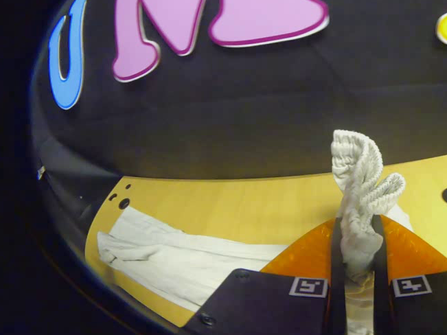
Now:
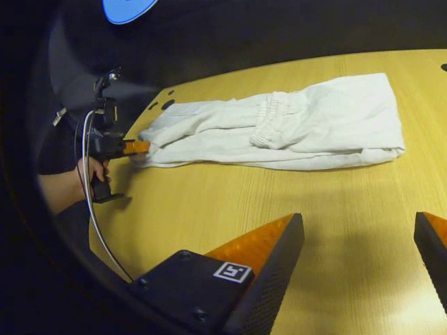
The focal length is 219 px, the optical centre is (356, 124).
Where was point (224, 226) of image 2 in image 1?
out of view
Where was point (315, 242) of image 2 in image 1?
out of view
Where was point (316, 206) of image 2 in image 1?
out of view
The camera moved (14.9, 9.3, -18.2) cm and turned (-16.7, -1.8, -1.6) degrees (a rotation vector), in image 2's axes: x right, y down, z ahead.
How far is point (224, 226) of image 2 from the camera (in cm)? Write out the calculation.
Match in image 1: out of view, so can't triangulate
Depth by eye ~ 24.3 cm
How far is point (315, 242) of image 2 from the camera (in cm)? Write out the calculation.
Match in image 1: out of view, so can't triangulate
Depth by eye ~ 23.1 cm
